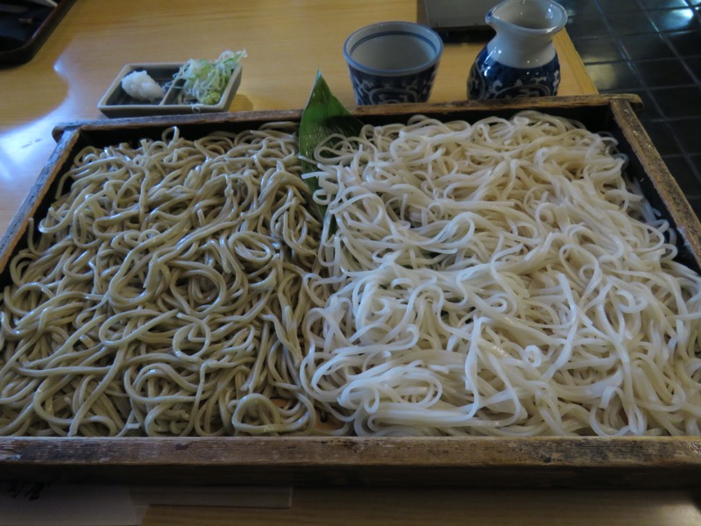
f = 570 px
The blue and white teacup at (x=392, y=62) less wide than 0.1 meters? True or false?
true
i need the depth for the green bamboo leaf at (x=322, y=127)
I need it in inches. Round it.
about 18 inches
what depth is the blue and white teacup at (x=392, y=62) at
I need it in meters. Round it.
about 0.49 meters
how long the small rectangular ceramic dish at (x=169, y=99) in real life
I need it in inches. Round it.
about 5 inches
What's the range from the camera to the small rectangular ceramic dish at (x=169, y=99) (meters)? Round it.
about 0.52 meters
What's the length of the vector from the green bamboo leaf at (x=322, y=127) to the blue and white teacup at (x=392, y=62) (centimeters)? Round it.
about 9 centimeters
